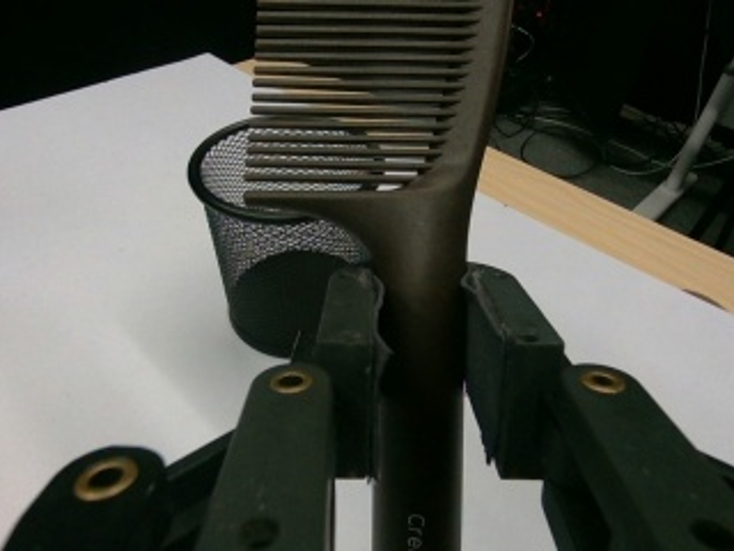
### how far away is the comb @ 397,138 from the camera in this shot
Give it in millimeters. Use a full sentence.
As far as I can tell, the comb @ 397,138 is 99 millimeters from the camera.

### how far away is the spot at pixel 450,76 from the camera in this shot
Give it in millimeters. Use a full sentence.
As far as I can tell, the spot at pixel 450,76 is 98 millimeters from the camera.

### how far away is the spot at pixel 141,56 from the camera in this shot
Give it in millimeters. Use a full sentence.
As far as I can tell, the spot at pixel 141,56 is 649 millimeters from the camera.

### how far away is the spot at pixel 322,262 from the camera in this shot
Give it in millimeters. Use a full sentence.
As far as I can tell, the spot at pixel 322,262 is 228 millimeters from the camera.

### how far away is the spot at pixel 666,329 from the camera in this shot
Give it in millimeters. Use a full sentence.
As far as I can tell, the spot at pixel 666,329 is 289 millimeters from the camera.

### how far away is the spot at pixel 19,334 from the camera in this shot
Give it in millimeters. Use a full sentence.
As far as I can tell, the spot at pixel 19,334 is 280 millimeters from the camera.

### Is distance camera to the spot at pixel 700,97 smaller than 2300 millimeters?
yes

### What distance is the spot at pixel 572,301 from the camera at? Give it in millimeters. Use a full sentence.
The spot at pixel 572,301 sits 305 millimeters from the camera.

